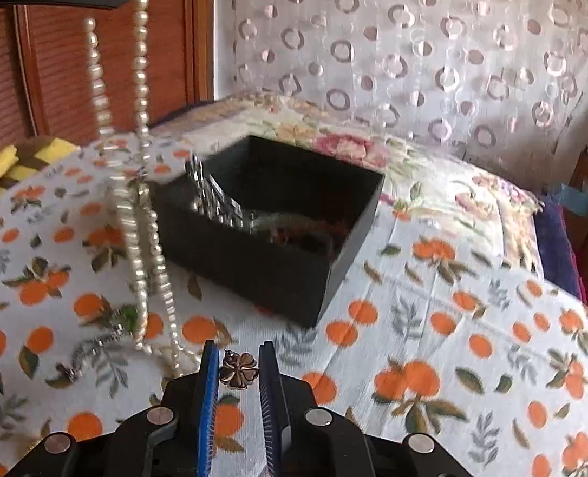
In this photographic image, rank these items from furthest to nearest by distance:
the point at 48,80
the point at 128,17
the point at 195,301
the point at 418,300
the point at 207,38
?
the point at 207,38, the point at 128,17, the point at 48,80, the point at 418,300, the point at 195,301

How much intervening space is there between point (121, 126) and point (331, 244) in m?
1.043

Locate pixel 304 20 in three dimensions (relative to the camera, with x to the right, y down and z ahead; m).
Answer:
(0.123, -1.347, 1.750)

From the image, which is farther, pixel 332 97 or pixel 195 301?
pixel 332 97

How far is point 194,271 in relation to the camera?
8.92 inches

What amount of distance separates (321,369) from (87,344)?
0.144 metres

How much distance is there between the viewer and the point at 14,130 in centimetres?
62.6

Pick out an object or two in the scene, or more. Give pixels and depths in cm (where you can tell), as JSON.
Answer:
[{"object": "small flower-shaped charm", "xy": [237, 370], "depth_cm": 11.7}, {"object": "silver chain", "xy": [88, 351]}, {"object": "orange-print cloth", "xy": [429, 338], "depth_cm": 20.7}, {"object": "black box", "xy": [273, 229]}, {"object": "pearl necklace", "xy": [137, 186]}]

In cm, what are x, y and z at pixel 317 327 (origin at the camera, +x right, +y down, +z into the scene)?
(1.5, 5.5, 20.5)

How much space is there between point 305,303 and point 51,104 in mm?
931

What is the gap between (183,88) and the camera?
48.06 inches

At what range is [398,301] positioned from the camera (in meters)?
0.230

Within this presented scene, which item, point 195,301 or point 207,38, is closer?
point 195,301

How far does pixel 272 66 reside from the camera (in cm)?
199.9

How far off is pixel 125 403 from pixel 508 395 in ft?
0.796

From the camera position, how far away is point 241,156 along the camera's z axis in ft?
0.933

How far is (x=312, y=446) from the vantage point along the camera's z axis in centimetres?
6.9

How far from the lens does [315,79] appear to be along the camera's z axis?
1.957 m
